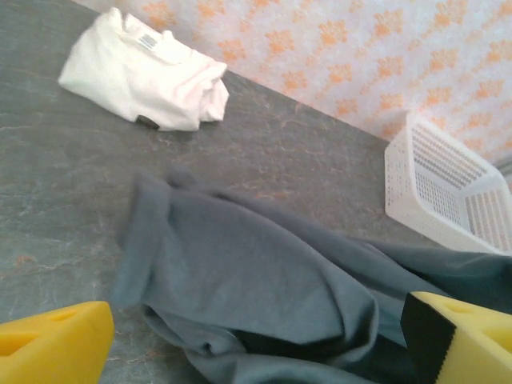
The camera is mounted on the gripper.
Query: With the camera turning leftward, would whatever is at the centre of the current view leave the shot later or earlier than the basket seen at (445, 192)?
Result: later
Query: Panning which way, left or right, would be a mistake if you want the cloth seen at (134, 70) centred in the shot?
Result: right
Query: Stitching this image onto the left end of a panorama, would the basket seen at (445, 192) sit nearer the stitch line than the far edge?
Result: yes
